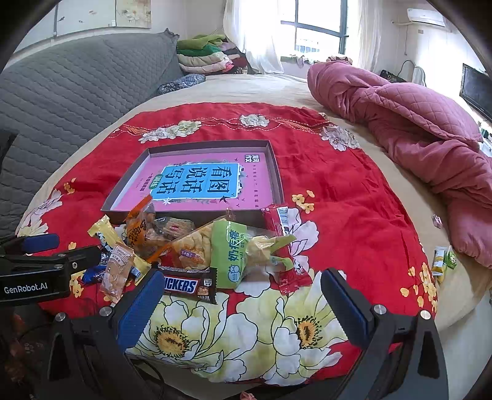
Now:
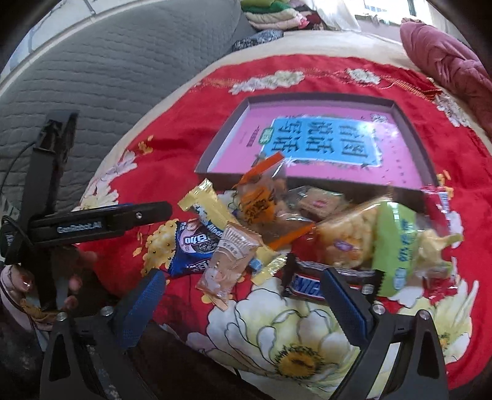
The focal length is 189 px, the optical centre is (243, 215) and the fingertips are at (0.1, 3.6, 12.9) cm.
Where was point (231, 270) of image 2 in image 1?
[119, 274]
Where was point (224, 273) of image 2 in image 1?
[114, 276]
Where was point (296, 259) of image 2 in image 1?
[158, 265]
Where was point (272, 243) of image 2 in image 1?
[148, 258]
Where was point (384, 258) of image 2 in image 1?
[216, 259]
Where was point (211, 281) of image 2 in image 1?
[106, 281]
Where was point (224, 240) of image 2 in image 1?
[112, 253]
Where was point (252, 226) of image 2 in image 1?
[134, 247]
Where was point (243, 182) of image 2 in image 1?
[129, 217]
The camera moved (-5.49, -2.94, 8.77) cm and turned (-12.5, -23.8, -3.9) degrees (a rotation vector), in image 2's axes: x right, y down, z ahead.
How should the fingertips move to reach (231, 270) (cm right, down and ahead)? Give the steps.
In image 1: (119, 274)
Lens distortion: too large to triangulate
Depth ~ 15.5 cm
Right of the camera = (x - centre x) * depth / focal length = (231 - 243) * 15.5 / 189 = -1.0 cm
Down from the camera = (y - centre y) * depth / focal length = (270 - 215) * 15.5 / 189 = 4.5 cm
Offset = (right, down, depth) - fingertips = (-1.0, 4.5, 15.5) - (0.1, 3.6, 12.9) = (-1.1, 0.9, 2.6) cm
Between the fingers? no
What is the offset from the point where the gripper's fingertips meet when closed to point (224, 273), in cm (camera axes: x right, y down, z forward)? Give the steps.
In image 1: (114, 276)
Lens distortion: too large to triangulate
Depth ~ 15.3 cm
Right of the camera = (x - centre x) * depth / focal length = (224 - 243) * 15.3 / 189 = -1.5 cm
Down from the camera = (y - centre y) * depth / focal length = (273 - 215) * 15.3 / 189 = 4.7 cm
Offset = (right, down, depth) - fingertips = (-1.5, 4.7, 15.3) - (0.1, 3.6, 12.9) = (-1.6, 1.1, 2.4) cm
Between the fingers? no
